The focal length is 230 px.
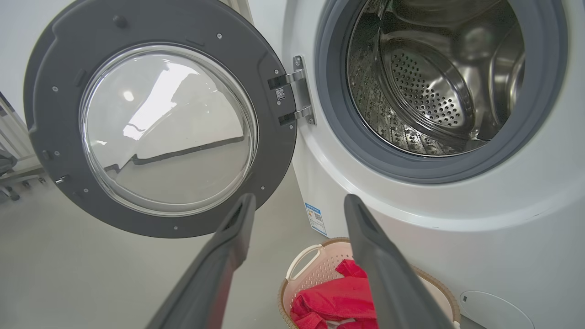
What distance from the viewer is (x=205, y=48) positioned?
0.34 m

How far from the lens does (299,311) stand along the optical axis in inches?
15.63

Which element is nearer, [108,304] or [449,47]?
[449,47]

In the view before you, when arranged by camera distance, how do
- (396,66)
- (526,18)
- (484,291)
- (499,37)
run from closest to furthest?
(526,18)
(484,291)
(499,37)
(396,66)

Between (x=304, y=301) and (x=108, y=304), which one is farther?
(x=108, y=304)

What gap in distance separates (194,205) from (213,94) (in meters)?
0.18

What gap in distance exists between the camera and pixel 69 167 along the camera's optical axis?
1.095 feet

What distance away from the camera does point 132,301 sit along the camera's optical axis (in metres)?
0.60

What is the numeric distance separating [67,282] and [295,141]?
0.89m

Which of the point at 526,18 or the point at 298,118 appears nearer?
the point at 526,18

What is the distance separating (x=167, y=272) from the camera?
664mm

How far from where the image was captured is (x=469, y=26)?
16.73 inches

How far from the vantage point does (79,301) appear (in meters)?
0.62

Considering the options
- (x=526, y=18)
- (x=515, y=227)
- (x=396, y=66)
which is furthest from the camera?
(x=396, y=66)

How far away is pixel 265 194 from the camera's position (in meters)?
0.48

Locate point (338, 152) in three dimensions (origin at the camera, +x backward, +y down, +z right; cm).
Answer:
(-45.1, -2.4, 9.1)

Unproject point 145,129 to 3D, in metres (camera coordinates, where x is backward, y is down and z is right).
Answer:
(-0.330, -0.053, -0.223)

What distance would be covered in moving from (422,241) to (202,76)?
45.2cm

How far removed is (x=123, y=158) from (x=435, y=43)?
64.3 centimetres

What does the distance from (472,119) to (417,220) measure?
32.5cm

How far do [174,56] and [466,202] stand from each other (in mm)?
478

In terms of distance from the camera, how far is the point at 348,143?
0.42m

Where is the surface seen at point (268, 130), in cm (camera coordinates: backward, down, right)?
(-42.3, -6.4, -4.6)
